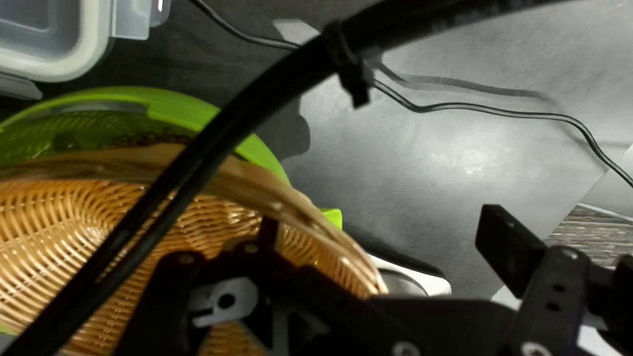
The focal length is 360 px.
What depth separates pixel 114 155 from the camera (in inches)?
5.13

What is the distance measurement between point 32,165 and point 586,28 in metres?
0.330

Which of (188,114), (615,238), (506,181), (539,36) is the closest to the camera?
(188,114)

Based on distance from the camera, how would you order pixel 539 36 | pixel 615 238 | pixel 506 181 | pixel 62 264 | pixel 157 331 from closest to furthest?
pixel 157 331, pixel 62 264, pixel 539 36, pixel 506 181, pixel 615 238

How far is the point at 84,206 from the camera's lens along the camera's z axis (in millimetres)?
212

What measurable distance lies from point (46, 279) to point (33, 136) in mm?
102

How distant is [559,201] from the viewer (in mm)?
338

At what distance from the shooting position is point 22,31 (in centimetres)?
16.2

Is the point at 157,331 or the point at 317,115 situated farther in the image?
the point at 317,115

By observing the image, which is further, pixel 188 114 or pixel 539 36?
pixel 539 36

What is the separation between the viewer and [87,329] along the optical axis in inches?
8.93

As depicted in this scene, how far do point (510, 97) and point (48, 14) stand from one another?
11.33 inches

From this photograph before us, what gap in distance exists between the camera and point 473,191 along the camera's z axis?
31.8cm

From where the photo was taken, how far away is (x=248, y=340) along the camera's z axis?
0.222 m

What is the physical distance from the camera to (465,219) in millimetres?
335

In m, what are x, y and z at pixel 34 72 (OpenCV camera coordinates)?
(-0.128, -0.048, 0.164)

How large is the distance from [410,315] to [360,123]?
0.643 ft

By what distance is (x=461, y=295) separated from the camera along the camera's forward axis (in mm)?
399

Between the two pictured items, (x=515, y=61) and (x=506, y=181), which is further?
(x=506, y=181)

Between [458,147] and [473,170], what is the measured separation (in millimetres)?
29

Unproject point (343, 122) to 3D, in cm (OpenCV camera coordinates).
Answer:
(1.9, -4.2, 26.9)

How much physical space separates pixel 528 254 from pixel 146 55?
231 millimetres

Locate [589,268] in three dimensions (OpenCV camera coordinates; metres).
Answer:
(0.083, 0.028, 0.112)
